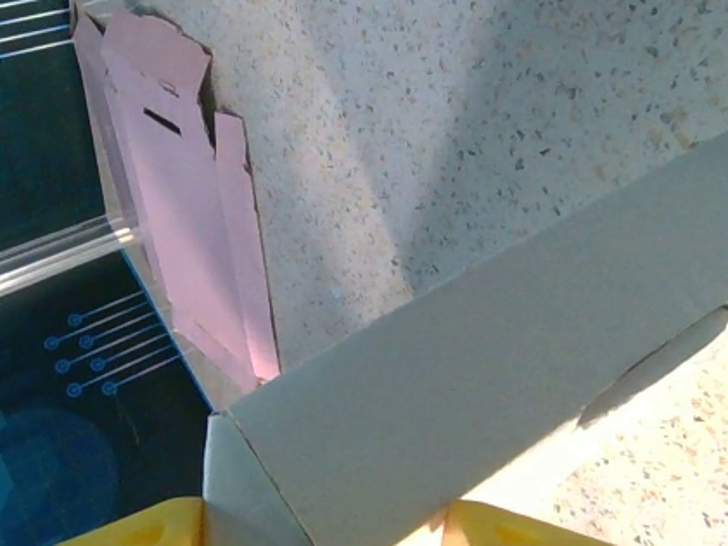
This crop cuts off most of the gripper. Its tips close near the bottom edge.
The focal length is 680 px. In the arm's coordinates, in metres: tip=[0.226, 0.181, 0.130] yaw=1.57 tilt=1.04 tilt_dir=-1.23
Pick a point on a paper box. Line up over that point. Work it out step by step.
Paper box: pixel (459, 399)
Spot straight below the gripper: (330, 538)
Error right in the image ≈ -0.003 m
Error up in the image ≈ 0.010 m
Image right, in the arm's axes = (cos(yaw), sin(yaw)) = (cos(1.57), sin(1.57)) = (0.001, 1.000)
Image up, in the arm's axes = (-sin(yaw), cos(yaw)) = (-1.000, 0.001)
Move = error right * image right + error up * image up = -0.003 * (0.001, 1.000) + 0.010 * (-1.000, 0.001) = (-0.010, -0.003) m
Goal = tip + move = (0.226, 0.181) + (-0.010, -0.003) = (0.216, 0.178) m
Distance to move = sqrt((-0.010)^2 + (-0.003)^2) = 0.010 m
Lined up before moving (within 0.02 m)? 0.010 < 0.02, so yes
